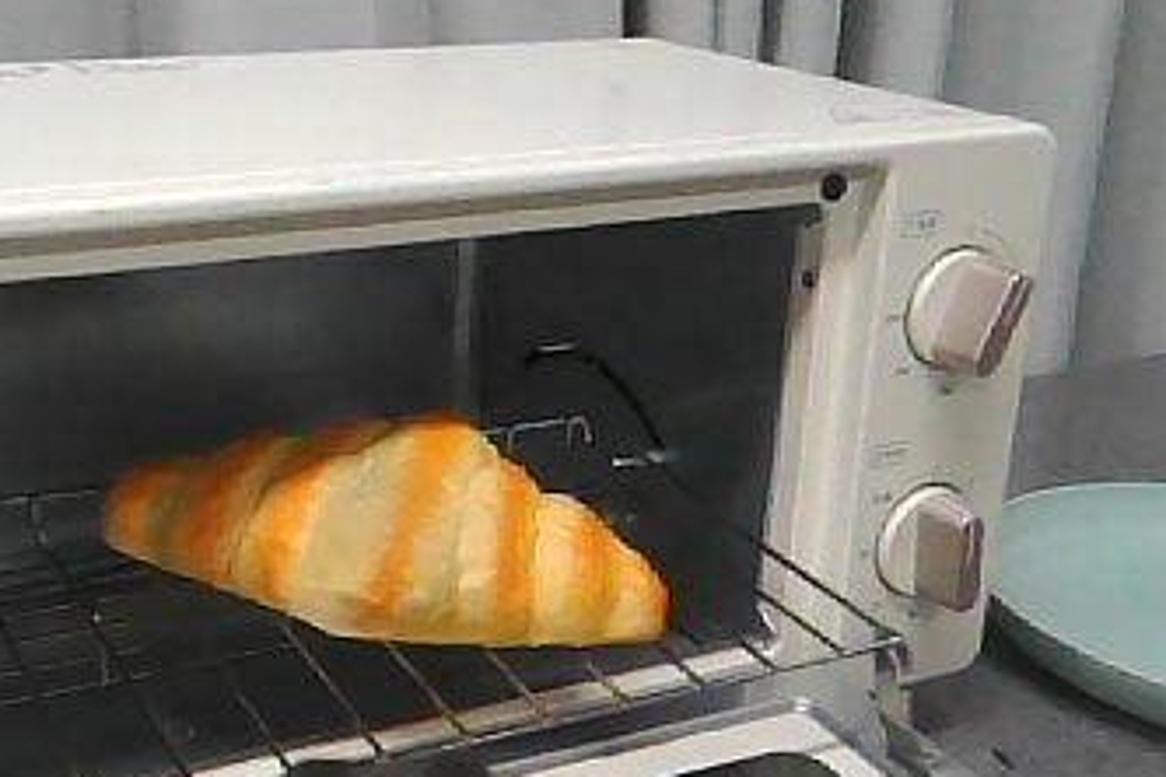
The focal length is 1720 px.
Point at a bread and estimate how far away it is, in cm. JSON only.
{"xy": [372, 530], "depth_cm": 44.4}
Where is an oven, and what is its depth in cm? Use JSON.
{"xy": [716, 288], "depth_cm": 55.0}
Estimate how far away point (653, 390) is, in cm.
58.5
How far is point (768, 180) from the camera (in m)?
0.467
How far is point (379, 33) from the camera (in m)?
0.710
